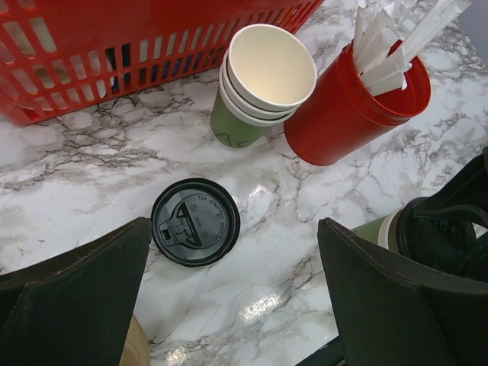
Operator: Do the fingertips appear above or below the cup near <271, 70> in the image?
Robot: below
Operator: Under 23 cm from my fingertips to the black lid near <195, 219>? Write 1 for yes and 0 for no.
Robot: 1
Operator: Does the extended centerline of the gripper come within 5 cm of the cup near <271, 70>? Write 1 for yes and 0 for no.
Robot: 1
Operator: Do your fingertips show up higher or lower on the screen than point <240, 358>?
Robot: higher
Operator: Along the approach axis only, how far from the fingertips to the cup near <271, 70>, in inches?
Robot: 7.5
